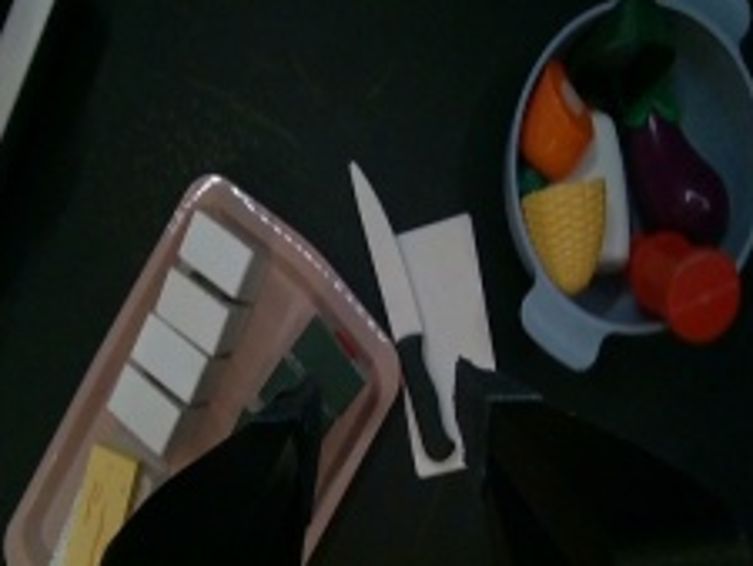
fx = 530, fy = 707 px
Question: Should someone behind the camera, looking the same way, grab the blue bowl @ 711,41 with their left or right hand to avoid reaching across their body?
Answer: Right

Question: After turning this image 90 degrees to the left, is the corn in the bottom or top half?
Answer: Top

